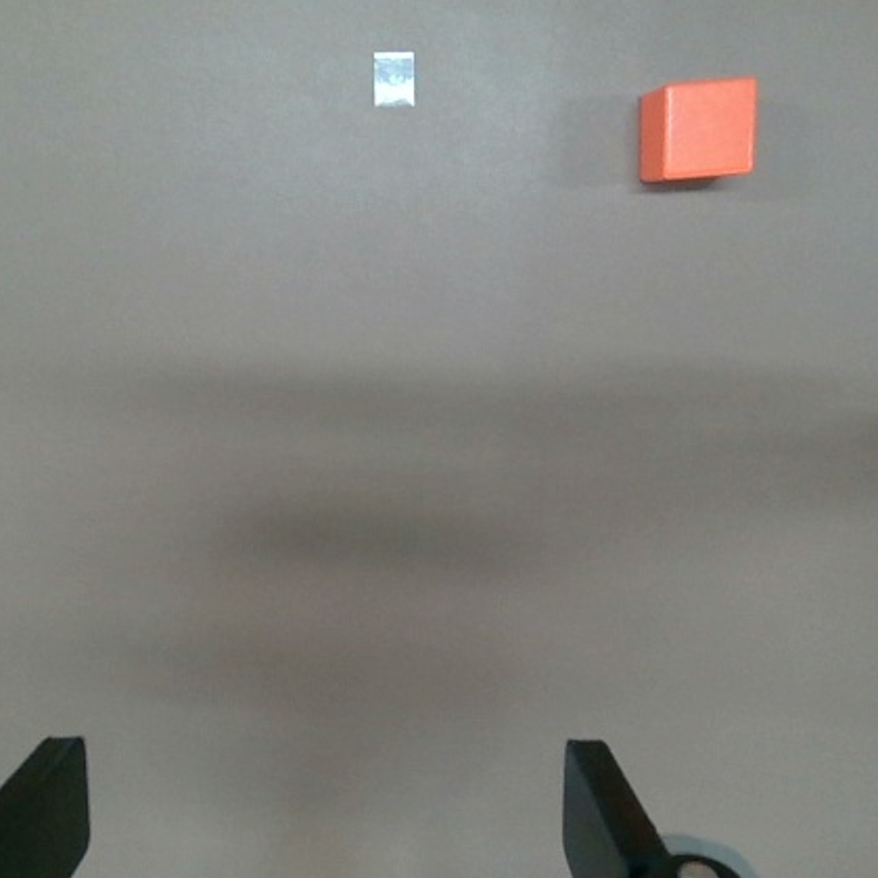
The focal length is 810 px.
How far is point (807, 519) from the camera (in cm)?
55.3
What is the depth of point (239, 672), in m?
0.60
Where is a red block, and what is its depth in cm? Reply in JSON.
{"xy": [699, 124], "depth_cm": 44.2}
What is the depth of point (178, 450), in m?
0.55
